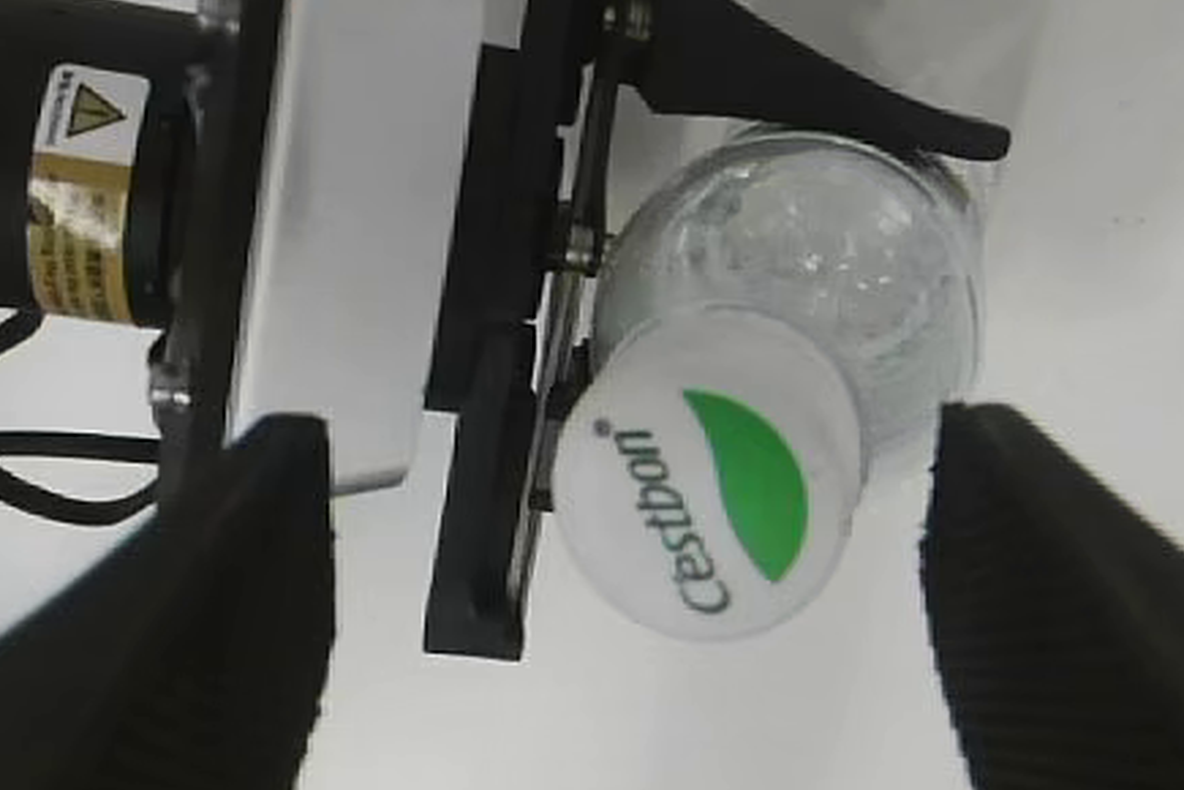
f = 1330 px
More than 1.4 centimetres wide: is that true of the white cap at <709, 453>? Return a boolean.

true

